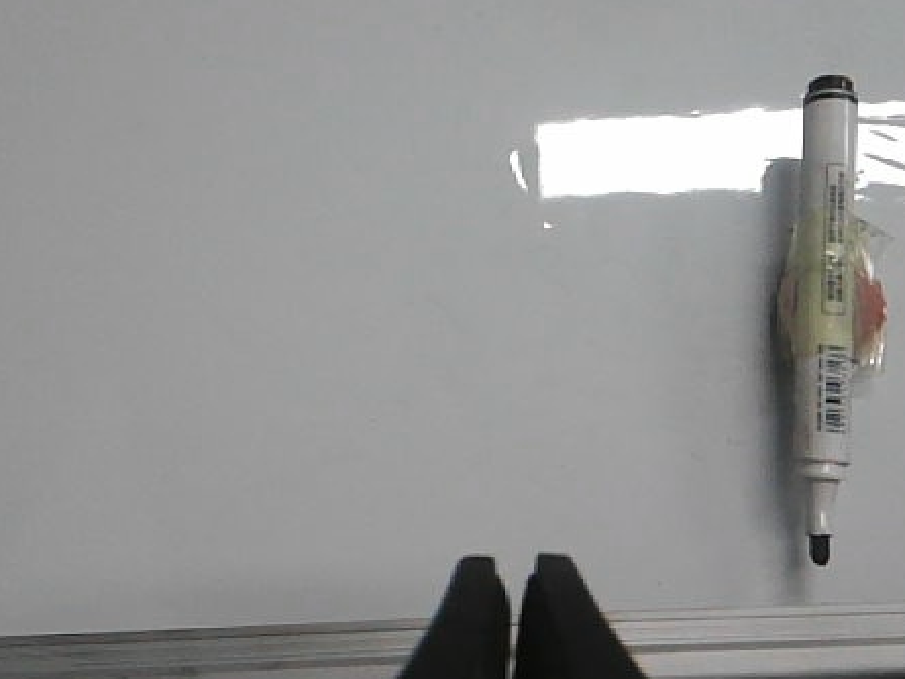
Q1. Tell me if the tool tip is pointed at the white marker pen at pixel (828, 302) with no more than 4cm of miss. (yes/no)
A1. No.

